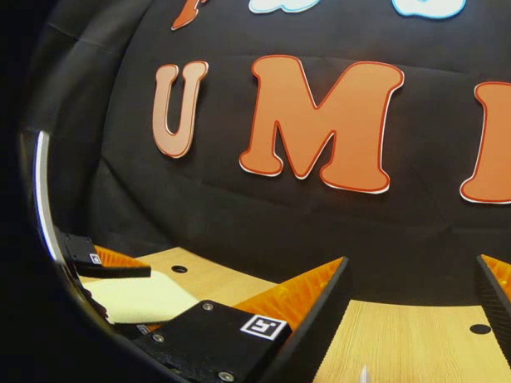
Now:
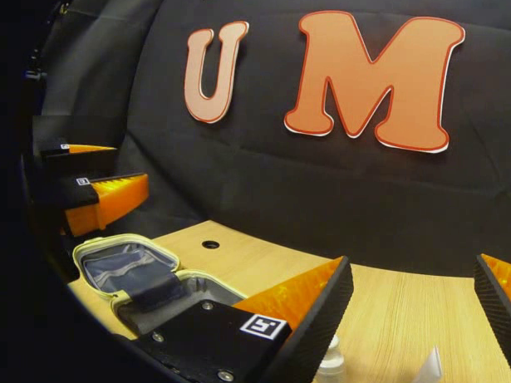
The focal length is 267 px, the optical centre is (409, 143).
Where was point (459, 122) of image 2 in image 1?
[399, 164]
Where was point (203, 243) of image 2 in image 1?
[173, 268]
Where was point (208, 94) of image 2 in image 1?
[173, 130]
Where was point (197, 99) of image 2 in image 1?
[163, 133]
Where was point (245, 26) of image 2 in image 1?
[205, 66]
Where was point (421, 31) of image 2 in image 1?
[362, 77]
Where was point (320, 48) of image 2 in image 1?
[270, 93]
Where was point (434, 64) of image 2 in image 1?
[374, 109]
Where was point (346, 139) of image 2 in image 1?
[294, 180]
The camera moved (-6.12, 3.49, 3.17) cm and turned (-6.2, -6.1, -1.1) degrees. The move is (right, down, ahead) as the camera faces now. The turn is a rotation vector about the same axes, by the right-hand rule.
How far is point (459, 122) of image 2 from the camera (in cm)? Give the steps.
Same point in image 1: (399, 164)
Lens distortion: small
Corrected for the turn = (399, 164) rotated by (6.2, 6.1, 1.1) degrees = (427, 135)
Shift in x = 427 − 459 = -32 px
Pixels from centre = 427 − 409 = 18 px
Depth = (focal length × move right − pixels from centre × move ahead) ÷ shift = (267 × (-6.12) − 18 × 3.17) ÷ (-32) = (-1634.04 − 57.06) ÷ (-32) = -1691.1 ÷ (-32) = 52.8 cm
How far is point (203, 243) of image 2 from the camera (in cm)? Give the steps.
Same point in image 1: (173, 268)
Lens distortion: too large to triangulate
Depth ≈ 53.1 cm
